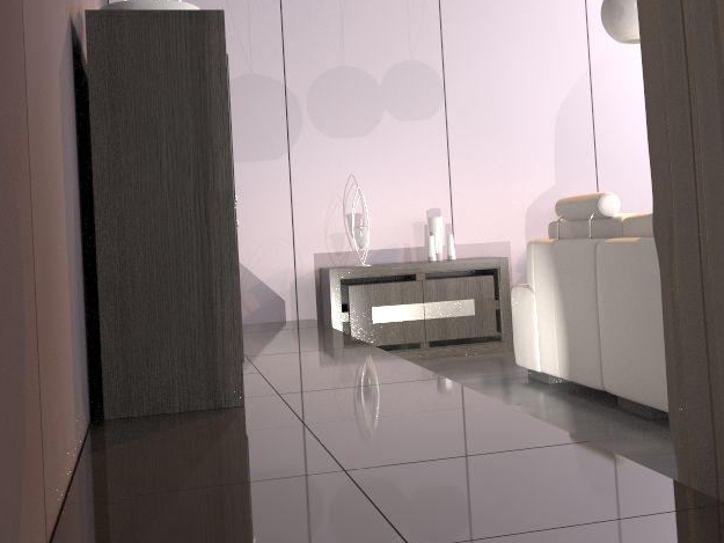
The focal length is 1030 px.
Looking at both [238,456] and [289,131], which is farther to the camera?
[289,131]

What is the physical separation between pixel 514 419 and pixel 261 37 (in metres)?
4.27

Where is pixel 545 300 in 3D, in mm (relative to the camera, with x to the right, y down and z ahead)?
(817, 129, 4559)

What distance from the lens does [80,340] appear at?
2.55m

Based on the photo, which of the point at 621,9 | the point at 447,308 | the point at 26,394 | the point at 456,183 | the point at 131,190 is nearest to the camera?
the point at 26,394

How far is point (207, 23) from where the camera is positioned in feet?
9.09

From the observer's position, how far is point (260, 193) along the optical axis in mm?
6156

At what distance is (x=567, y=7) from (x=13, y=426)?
19.1 feet

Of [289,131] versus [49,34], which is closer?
[49,34]

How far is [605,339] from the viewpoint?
397 centimetres

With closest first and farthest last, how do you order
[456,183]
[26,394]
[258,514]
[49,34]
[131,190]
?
[26,394] < [258,514] < [49,34] < [131,190] < [456,183]

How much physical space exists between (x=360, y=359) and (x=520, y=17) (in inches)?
139

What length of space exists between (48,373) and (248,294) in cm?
440

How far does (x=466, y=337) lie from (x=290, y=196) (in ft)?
4.43

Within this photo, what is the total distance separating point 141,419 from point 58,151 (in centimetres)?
84

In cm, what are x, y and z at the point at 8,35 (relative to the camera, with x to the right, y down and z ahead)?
(-48, -33, 142)

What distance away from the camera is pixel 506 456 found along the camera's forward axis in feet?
6.52

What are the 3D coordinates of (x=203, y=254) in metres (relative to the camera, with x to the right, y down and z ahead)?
(-0.42, -0.05, 2.79)

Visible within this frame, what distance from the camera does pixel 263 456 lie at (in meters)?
2.15

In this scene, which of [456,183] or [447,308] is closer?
[447,308]

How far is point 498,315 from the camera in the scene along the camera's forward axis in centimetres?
609

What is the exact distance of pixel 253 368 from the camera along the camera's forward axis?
11.8 ft

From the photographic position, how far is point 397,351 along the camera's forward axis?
5.94 meters
